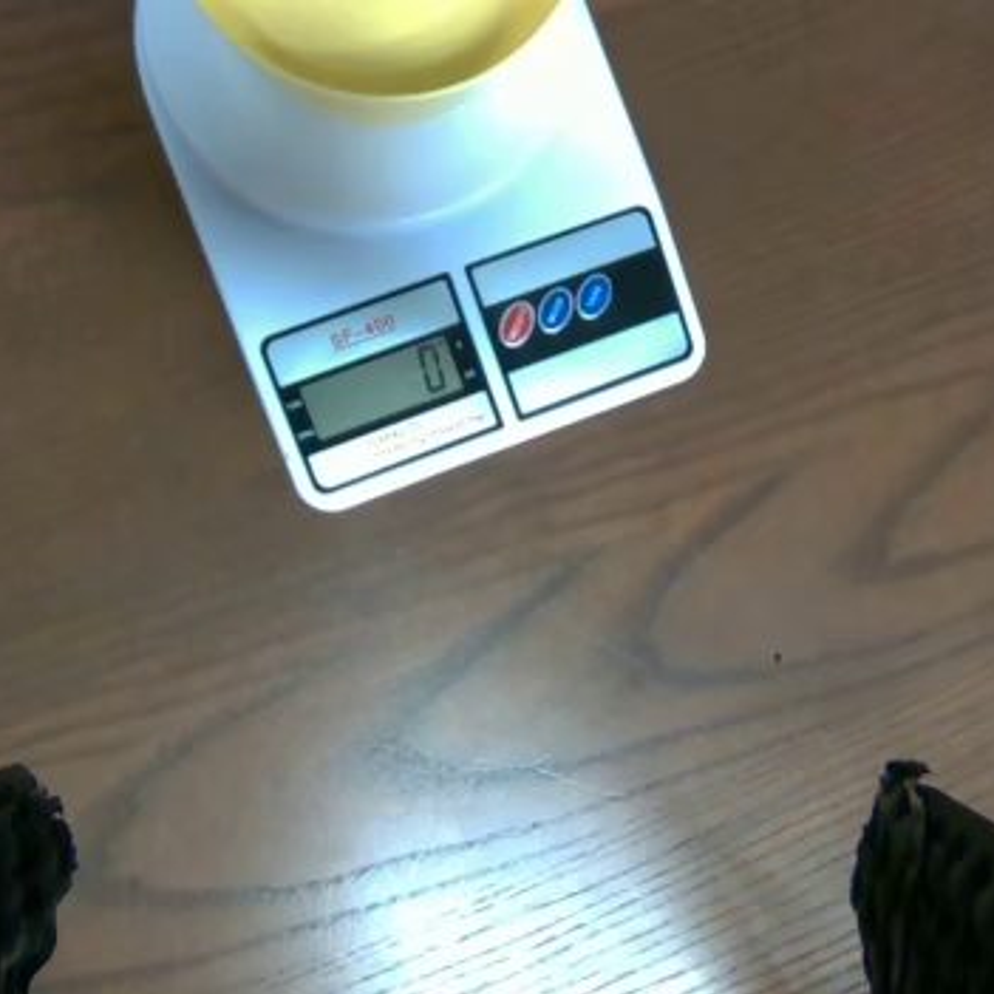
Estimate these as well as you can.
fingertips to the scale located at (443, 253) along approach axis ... 24 centimeters
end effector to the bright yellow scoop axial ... 25 centimeters
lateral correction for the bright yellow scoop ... left
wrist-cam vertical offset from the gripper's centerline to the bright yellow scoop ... up 8 centimeters
